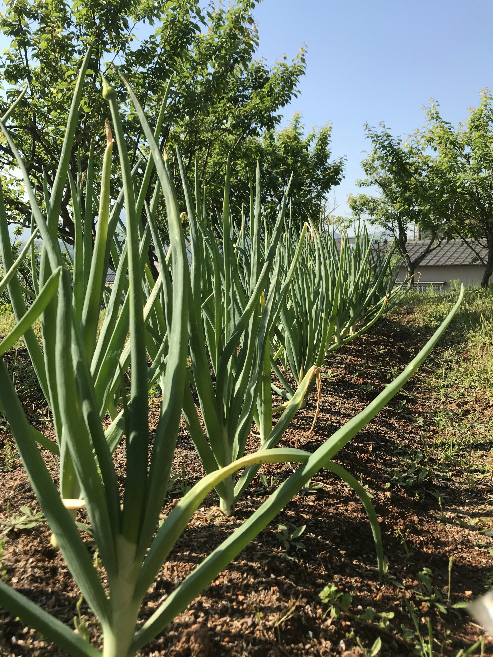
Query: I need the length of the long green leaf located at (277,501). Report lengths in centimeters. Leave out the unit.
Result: 52.4
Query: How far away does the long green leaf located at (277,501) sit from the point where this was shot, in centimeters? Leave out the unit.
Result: 56.0
